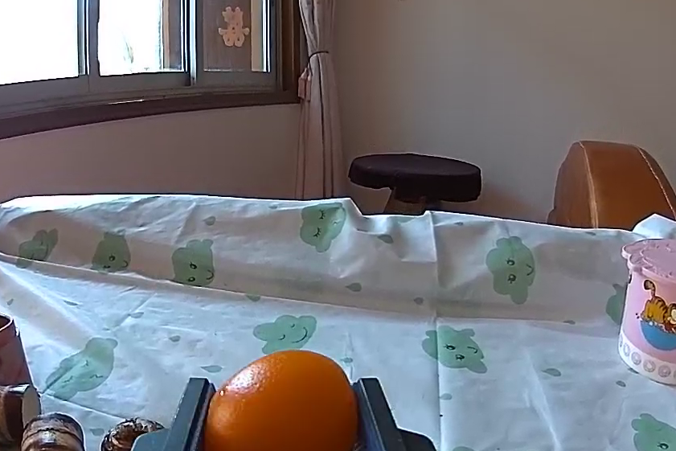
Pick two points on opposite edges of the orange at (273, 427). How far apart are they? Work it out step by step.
Actual span ~ 3.2 cm
Opposite edges: (205, 427), (356, 427)
Span in the image = 356 - 205 = 151 px
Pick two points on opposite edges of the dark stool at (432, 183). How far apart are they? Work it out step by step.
Actual span ~ 53.8 cm
Opposite edges: (356, 183), (481, 183)
Span in the image = 481 - 356 = 125 px
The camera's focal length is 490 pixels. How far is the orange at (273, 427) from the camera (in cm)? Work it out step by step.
Distance from the camera = focal length * actual span / span in the image = 490 * 3.2 / 151 = 10.4 cm
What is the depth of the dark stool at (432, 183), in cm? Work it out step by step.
Distance from the camera = focal length * actual span / span in the image = 490 * 53.8 / 125 = 210.9 cm
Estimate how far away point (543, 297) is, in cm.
36.9
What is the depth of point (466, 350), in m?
0.329
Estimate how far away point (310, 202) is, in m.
0.481
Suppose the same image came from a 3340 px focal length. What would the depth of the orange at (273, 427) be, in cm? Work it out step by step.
Distance from the camera = focal length * actual span / span in the image = 3340 * 3.2 / 151 = 70.8 cm
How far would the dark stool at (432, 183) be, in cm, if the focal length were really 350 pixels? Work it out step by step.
Distance from the camera = focal length * actual span / span in the image = 350 * 53.8 / 125 = 150.6 cm
